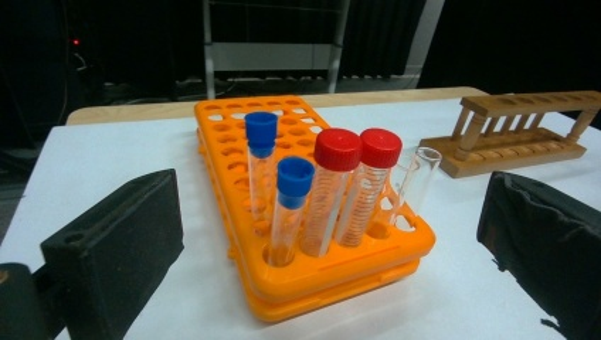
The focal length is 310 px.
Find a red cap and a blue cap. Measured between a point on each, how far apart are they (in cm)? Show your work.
Red cap: pixel (336, 153), depth ≈ 13.0 cm
Blue cap: pixel (261, 121), depth ≈ 14.7 cm
Offset across the image ≈ 3.8 cm
Depth offset = 14.7 - 13.0 = 1.7 cm
Total distance = sqrt(offset across the image^2 + depth offset^2) = sqrt(3.8^2 + 1.7^2) = 4.2 cm
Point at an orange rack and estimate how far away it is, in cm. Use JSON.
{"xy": [292, 289], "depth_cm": 16.3}
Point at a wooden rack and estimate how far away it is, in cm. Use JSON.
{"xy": [502, 142], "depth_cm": 41.0}
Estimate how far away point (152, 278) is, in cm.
7.6
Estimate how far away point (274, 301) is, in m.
0.16
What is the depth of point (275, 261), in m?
0.17
